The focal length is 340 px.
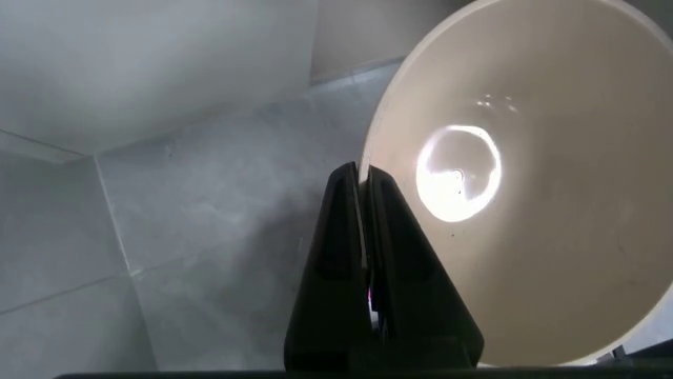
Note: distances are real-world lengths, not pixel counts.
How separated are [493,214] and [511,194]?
1.3 cm

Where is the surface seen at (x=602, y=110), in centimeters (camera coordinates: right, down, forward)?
(11.5, -3.6, 14.6)

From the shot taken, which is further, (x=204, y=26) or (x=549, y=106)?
(x=204, y=26)

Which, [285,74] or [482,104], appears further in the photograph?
[285,74]

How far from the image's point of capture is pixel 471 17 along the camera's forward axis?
0.115 m

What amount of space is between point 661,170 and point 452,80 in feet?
0.303

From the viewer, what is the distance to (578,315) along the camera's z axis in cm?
14.3

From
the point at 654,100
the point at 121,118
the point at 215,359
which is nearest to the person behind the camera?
the point at 654,100

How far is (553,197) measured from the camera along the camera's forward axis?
16.7 centimetres

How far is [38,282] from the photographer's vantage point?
16.65 inches

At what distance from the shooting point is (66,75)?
0.329m

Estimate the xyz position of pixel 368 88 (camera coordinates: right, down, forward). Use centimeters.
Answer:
(7.1, -22.6, 73.6)

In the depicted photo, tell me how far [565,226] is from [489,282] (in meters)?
0.046

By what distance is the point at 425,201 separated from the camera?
0.165 metres

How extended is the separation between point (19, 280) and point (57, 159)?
0.198 metres

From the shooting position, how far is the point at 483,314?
15.3 cm

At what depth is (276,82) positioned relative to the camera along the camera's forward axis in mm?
531

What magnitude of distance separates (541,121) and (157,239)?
63.5cm

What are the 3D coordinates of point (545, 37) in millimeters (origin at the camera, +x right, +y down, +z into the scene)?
(82, -61, 132)

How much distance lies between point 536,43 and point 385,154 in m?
0.074

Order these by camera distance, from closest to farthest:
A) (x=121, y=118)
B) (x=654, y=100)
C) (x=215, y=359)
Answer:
(x=654, y=100) → (x=121, y=118) → (x=215, y=359)

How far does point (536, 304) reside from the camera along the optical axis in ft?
0.499

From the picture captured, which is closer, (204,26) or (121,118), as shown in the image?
(204,26)
